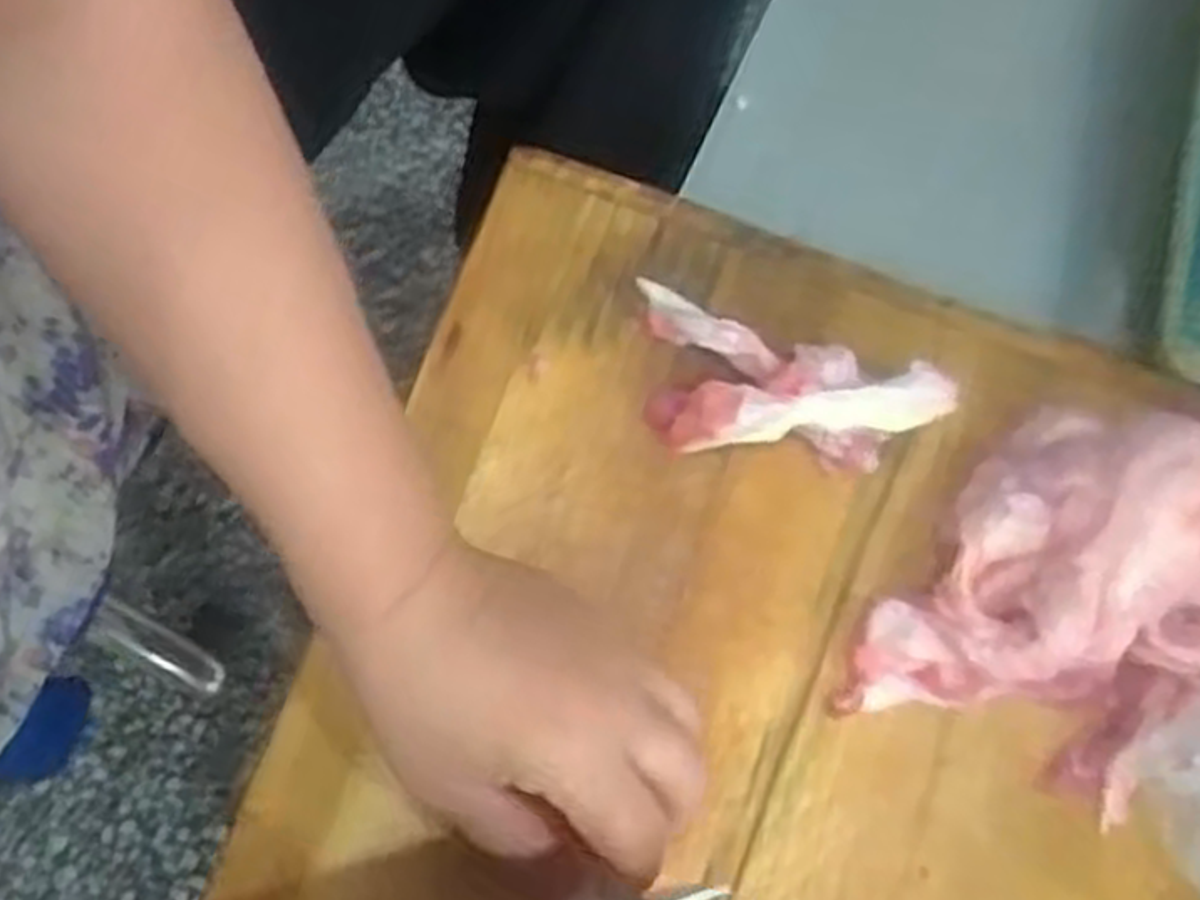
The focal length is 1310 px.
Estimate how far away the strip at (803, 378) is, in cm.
49.0
